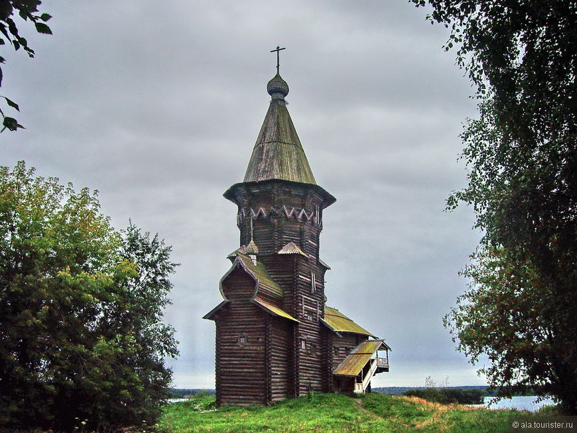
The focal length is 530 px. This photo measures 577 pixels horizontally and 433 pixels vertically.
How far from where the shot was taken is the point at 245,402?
3256cm

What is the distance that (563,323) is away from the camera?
1579 centimetres

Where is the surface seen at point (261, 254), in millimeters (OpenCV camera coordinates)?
(-1915, 2742, 37938)

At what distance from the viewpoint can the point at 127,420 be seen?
2352cm

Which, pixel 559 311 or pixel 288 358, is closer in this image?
pixel 559 311

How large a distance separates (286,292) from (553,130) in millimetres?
23706

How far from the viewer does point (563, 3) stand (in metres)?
13.6

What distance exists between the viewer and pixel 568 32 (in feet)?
44.5

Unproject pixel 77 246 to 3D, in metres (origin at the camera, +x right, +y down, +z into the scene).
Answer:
(-9.96, 1.41, 25.19)

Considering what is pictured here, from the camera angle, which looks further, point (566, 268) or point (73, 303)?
point (73, 303)

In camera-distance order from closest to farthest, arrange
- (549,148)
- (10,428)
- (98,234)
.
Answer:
(549,148) → (10,428) → (98,234)

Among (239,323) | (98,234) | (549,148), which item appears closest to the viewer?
(549,148)

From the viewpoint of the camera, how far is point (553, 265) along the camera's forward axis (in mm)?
16125

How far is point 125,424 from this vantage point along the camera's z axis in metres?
23.5

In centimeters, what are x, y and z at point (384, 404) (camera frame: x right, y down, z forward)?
(626, 1231, 3478)

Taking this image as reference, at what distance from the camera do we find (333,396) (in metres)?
35.4

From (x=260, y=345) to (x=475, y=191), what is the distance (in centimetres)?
1799

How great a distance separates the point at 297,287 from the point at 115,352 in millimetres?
15898

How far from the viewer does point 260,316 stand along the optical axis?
110 feet

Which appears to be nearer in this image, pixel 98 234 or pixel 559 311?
pixel 559 311

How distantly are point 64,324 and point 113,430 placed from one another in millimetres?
4982

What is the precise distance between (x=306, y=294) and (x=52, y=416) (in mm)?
19762

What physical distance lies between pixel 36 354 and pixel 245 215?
19.8 m
